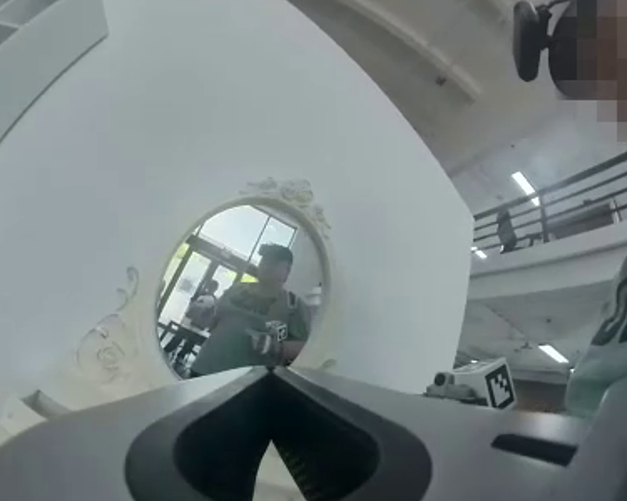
The spot at (194, 161) — depth? (Unit: cm)
~64.2 cm
Does the camera see the spot at (47, 273) at a greater distance than the spot at (96, 84)? Reply YES or NO.
NO
Find the depth of the spot at (233, 96). (Unit: cm)
~75.1 cm
From this vantage point, how far off is the spot at (440, 171)? (Unit: cm)
~116.8 cm
Which one is less deep in the scene, the spot at (186, 172) or the spot at (353, 92)?
the spot at (186, 172)
